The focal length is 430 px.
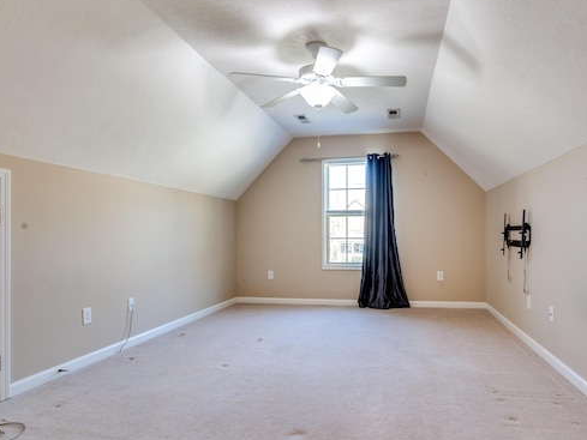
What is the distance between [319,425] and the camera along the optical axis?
2.37 metres

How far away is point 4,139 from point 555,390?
3868 mm

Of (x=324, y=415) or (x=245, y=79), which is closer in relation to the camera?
(x=324, y=415)

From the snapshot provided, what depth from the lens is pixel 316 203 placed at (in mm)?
6279

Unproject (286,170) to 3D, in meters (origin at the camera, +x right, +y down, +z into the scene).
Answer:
(-0.11, -0.72, 6.36)

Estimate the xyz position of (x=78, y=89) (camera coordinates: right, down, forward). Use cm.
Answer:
(-137, -83, 272)

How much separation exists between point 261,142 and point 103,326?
293cm

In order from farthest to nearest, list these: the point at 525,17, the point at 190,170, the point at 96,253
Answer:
the point at 190,170 → the point at 96,253 → the point at 525,17

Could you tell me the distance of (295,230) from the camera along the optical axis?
6327 mm

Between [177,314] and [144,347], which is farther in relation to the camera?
[177,314]

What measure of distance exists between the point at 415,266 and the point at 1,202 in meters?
4.87

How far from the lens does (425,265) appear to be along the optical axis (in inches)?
235

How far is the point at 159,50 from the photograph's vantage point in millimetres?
2983

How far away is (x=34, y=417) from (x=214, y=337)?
2.01 m

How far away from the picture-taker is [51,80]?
253 centimetres

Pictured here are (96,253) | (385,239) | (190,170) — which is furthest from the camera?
(385,239)

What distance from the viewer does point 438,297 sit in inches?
233

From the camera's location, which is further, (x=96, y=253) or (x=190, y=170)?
(x=190, y=170)

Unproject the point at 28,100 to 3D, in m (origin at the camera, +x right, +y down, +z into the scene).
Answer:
(-1.58, -0.71, 2.53)

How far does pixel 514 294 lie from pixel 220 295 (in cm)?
357

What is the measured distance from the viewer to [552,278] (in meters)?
3.46

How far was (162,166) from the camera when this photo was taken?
13.8 feet

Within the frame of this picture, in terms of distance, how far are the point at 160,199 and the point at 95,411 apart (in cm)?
239
